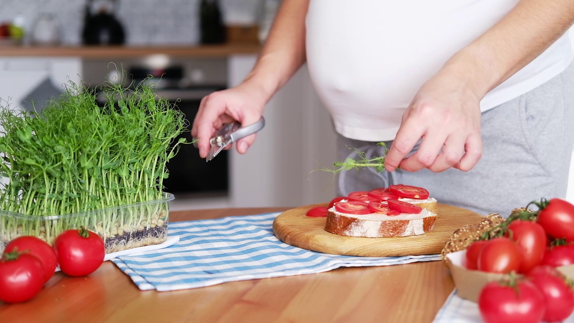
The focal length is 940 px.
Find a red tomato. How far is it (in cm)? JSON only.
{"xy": [510, 303], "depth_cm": 90.0}
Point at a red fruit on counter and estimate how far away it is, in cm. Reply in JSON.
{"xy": [528, 242], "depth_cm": 99.0}
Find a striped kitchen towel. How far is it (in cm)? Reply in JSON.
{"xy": [233, 255], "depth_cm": 116.5}
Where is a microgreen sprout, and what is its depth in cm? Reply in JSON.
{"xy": [361, 161], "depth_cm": 136.4}
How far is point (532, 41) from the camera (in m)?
1.18
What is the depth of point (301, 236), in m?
1.21
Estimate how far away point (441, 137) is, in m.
1.13
